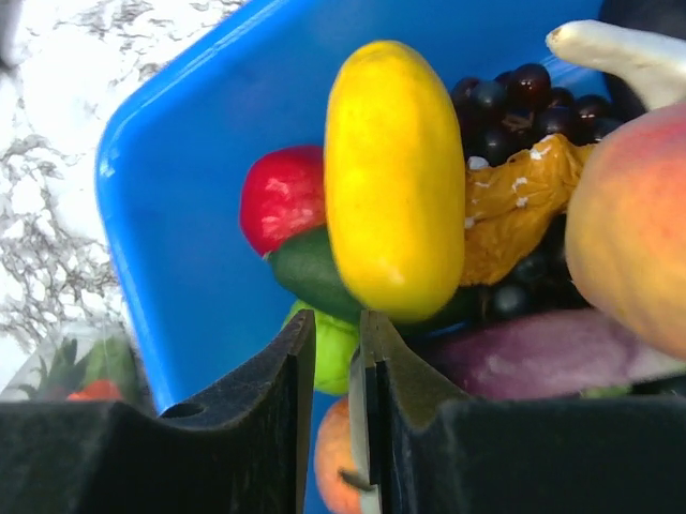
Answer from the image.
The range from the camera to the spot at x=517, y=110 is 0.22m.
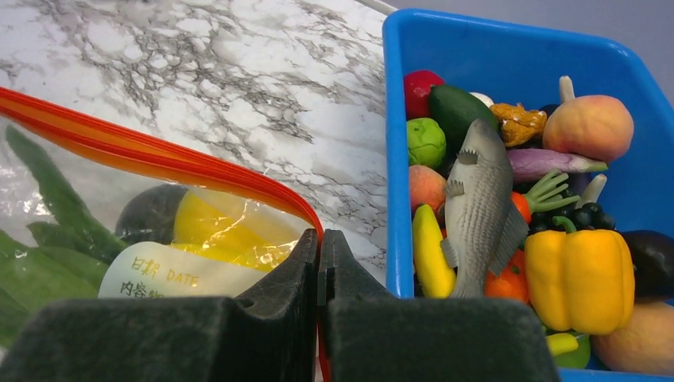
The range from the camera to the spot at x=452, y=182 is 0.31m.
